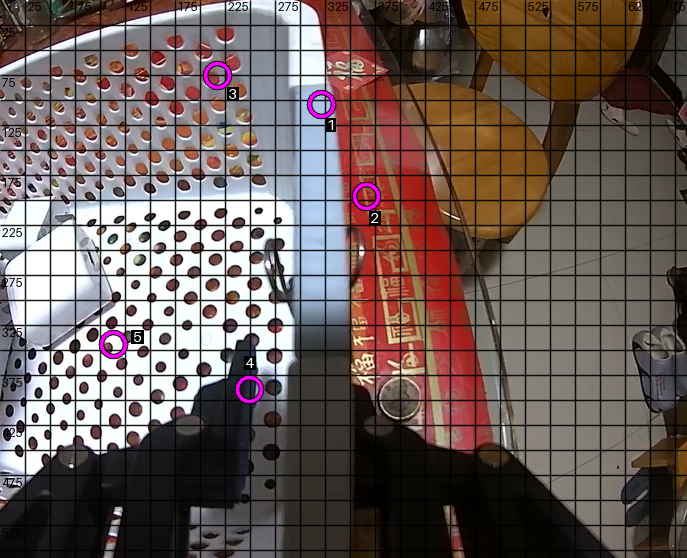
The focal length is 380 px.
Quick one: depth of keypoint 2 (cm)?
23.5 centimetres

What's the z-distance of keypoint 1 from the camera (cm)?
8.8 centimetres

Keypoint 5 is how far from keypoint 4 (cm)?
12.3 centimetres

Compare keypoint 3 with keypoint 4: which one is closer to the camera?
keypoint 4

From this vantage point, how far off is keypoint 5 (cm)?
17.6 centimetres

